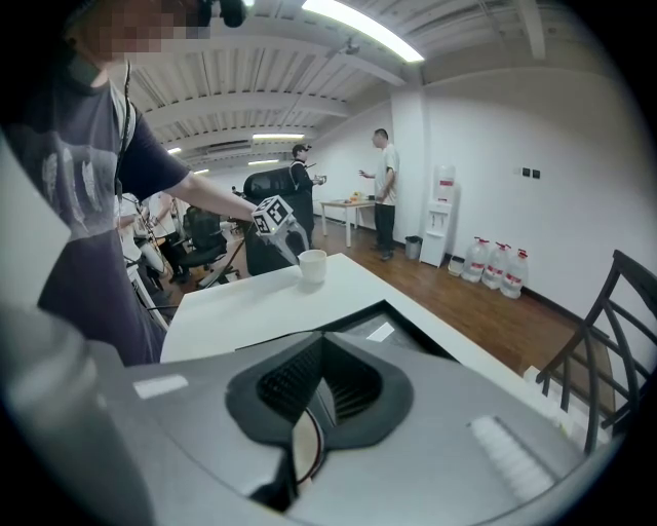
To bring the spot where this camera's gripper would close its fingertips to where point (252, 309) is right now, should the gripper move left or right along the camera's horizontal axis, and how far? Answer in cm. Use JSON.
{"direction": "left", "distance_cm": 16.9}

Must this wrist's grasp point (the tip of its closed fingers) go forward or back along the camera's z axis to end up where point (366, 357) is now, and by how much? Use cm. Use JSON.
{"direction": "back", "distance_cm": 3.0}

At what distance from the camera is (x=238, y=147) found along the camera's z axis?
3.184 meters

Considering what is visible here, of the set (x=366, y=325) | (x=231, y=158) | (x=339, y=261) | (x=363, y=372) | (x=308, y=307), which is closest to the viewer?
(x=363, y=372)

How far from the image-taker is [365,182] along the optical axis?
2730mm

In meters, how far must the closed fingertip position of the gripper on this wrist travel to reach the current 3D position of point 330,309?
0.239

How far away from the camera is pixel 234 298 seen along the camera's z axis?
0.385m

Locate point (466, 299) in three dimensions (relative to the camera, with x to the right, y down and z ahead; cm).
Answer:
(135.8, 37.8, 114.9)

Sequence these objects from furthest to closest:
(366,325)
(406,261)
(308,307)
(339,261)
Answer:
(406,261) > (339,261) > (308,307) > (366,325)

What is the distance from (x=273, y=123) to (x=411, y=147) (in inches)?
121.20

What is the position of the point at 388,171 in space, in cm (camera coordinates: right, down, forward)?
(73.5, -102.0, 155.9)

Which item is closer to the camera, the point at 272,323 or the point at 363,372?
the point at 363,372

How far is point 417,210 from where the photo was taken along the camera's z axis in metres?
1.900

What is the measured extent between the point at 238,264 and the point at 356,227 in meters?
2.440

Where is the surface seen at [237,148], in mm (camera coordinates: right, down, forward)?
(-2242, -2887, 3184)

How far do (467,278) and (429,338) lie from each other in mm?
1851

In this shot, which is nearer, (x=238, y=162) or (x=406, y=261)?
(x=406, y=261)

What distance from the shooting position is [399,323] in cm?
27.0

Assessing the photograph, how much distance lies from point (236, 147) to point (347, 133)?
9.199 ft

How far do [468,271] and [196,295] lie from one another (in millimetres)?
2225

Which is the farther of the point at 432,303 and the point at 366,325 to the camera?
the point at 432,303

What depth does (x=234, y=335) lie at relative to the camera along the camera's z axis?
0.277 m

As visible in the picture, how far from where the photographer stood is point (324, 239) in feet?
9.481

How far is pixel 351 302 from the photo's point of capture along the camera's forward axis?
35.3 centimetres

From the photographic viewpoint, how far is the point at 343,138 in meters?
2.806

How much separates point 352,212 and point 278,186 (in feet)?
9.166

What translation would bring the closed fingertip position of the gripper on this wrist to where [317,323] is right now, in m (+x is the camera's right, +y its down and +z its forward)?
(-0.007, 0.076, 0.196)
